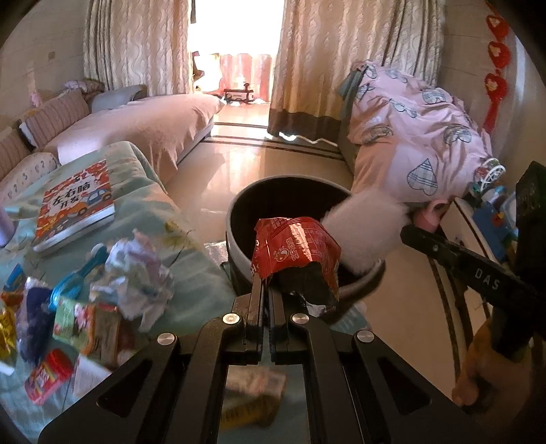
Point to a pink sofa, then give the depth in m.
[143, 123], 0.905 m
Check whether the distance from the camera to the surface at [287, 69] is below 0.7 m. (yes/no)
No.
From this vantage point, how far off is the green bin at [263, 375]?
The camera can't see the green bin from here.
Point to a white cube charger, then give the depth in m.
I can't see the white cube charger here.
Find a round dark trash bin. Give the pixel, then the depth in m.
[273, 194], 0.321 m
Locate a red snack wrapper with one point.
[295, 251]
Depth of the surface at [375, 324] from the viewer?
Roughly 0.640 m.
